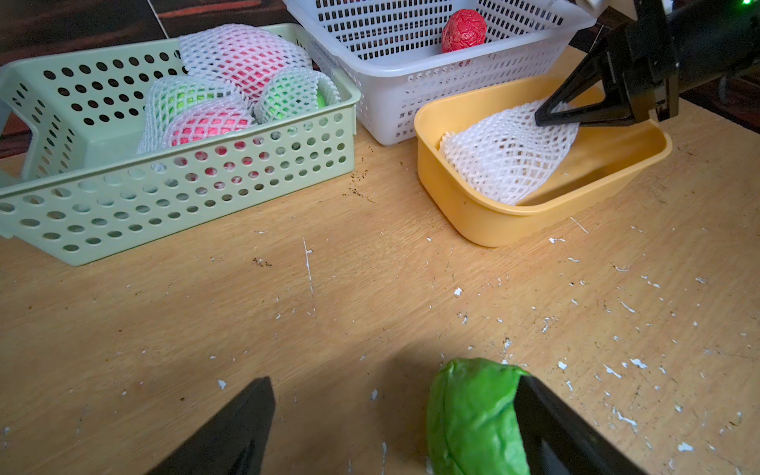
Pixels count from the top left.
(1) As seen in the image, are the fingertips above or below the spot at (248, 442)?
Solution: above
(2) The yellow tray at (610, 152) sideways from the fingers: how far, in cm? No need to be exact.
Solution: 26 right
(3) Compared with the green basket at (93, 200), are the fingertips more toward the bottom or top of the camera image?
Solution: bottom
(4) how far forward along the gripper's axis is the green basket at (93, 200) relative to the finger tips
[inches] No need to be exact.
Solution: 5
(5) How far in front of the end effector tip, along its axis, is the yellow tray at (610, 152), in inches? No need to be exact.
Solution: 10
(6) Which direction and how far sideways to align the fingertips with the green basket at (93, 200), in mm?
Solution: 216 left
